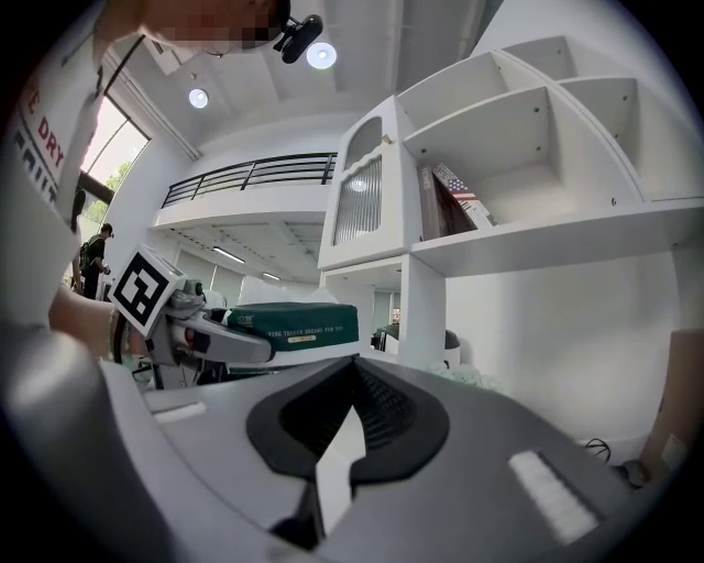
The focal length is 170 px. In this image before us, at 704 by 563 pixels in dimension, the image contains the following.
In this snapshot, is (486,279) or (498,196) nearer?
(498,196)

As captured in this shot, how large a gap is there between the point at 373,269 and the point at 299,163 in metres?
2.965

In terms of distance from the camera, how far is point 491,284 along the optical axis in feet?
3.095

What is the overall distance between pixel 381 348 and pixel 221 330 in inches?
47.92

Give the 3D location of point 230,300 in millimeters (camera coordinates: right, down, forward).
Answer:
(-4673, 861, 5443)

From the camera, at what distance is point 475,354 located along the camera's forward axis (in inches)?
36.92

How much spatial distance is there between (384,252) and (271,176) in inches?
122.92

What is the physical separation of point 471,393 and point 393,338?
1.129 m

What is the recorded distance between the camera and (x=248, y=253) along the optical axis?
13.701ft

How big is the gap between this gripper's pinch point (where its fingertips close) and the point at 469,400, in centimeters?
7.8

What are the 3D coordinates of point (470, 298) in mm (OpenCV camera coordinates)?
(849, 149, 1062)

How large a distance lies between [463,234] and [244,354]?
0.320 metres

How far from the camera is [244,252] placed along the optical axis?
13.449 ft

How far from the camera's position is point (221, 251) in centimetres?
353.9

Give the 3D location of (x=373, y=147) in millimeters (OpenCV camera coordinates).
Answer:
(61, -398, 430)

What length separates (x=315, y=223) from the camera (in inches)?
107.98

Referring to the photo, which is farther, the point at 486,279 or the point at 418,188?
the point at 486,279

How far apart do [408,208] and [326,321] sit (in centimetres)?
27.1

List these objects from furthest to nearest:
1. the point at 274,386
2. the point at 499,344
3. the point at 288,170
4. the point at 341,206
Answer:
the point at 288,170 > the point at 499,344 > the point at 341,206 > the point at 274,386

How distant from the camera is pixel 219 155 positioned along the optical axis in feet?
9.244

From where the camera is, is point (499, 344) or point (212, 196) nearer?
point (499, 344)

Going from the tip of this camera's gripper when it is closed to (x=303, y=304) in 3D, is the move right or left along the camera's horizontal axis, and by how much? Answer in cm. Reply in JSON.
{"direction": "left", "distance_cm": 5.9}

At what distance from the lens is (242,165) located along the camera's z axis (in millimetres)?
2580

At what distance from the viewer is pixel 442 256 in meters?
0.292

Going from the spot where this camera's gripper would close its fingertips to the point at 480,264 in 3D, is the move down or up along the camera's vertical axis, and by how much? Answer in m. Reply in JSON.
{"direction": "up", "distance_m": 0.082}

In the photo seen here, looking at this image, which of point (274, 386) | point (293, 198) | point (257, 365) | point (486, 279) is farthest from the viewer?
point (293, 198)

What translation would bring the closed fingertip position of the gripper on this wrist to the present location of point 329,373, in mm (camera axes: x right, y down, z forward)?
(-6, -1, -23)
